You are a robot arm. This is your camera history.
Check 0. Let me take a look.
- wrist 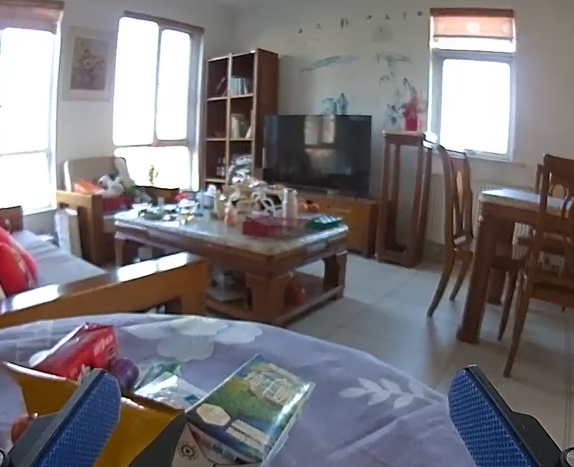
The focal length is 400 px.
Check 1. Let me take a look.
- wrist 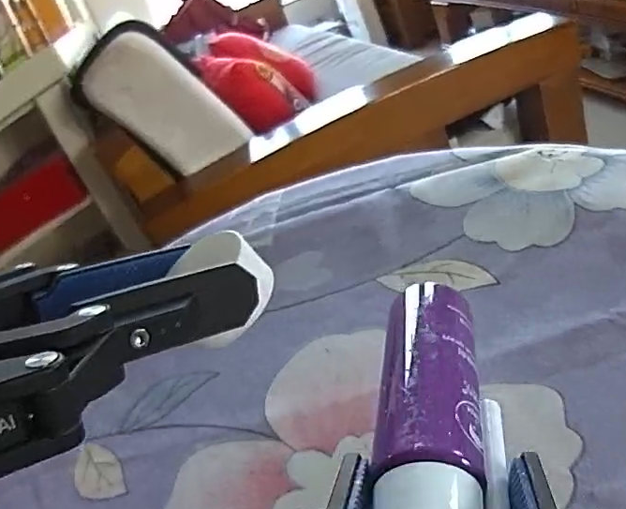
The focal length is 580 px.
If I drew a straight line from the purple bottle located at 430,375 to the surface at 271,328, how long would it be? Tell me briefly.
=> Around 0.16 m.
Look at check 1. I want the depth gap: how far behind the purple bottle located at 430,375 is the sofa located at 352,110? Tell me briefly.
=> The sofa located at 352,110 is farther by 0.76 m.
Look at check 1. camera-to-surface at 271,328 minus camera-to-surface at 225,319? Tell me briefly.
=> Looks like 0.11 m.
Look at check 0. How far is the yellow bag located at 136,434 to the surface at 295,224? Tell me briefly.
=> Close to 2.01 m.
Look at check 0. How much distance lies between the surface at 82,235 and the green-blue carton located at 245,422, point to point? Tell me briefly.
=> That's roughly 2.95 m.
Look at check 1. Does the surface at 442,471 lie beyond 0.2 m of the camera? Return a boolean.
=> false
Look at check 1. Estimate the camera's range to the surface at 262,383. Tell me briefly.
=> About 0.25 m from the camera.
